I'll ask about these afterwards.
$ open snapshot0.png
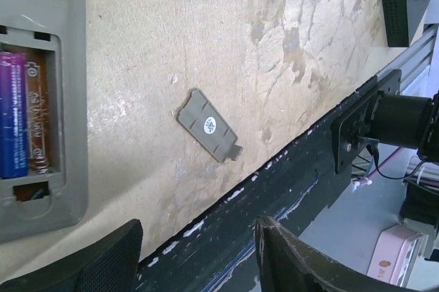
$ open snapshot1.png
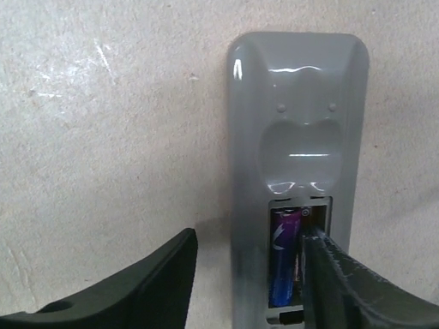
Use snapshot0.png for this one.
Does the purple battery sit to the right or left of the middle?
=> left
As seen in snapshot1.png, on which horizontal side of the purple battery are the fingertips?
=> left
